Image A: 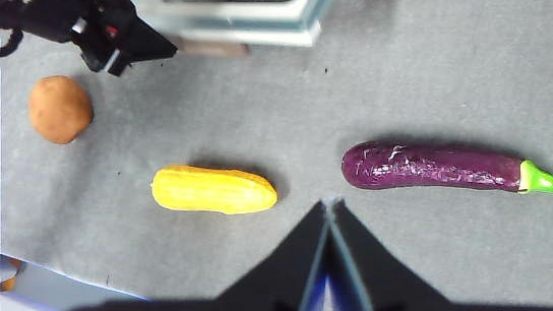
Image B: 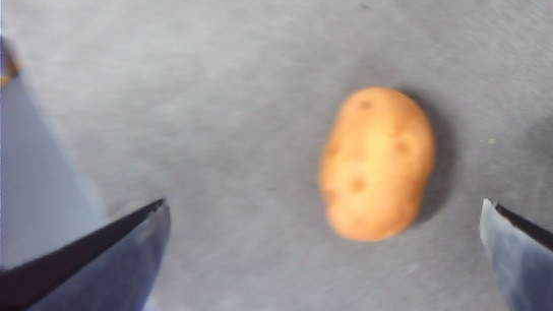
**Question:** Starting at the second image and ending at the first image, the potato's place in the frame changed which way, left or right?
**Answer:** left

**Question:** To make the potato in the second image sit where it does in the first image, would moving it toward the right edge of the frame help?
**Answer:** no

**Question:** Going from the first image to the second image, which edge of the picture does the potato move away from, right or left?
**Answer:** left

